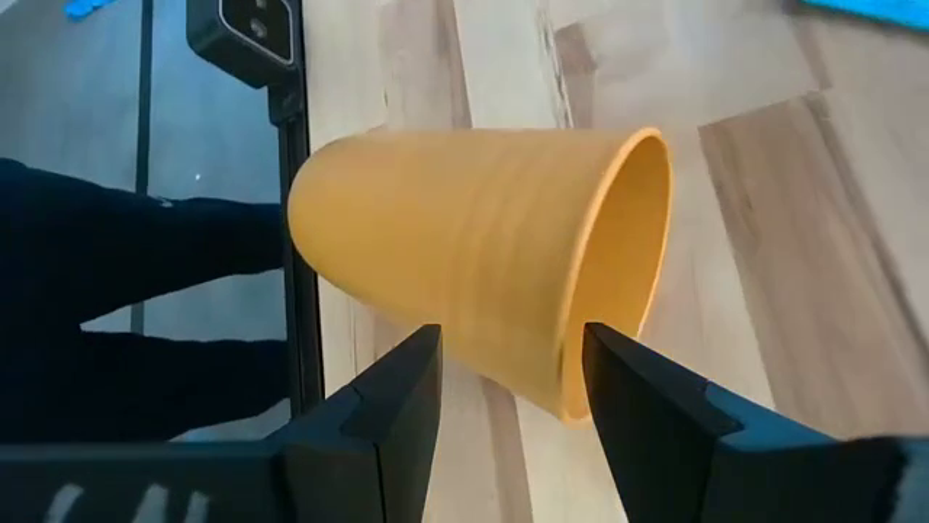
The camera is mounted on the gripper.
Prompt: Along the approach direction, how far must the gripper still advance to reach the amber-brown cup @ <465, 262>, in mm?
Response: 15 millimetres more.

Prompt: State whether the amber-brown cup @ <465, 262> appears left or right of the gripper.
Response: The amber-brown cup @ <465, 262>? left.

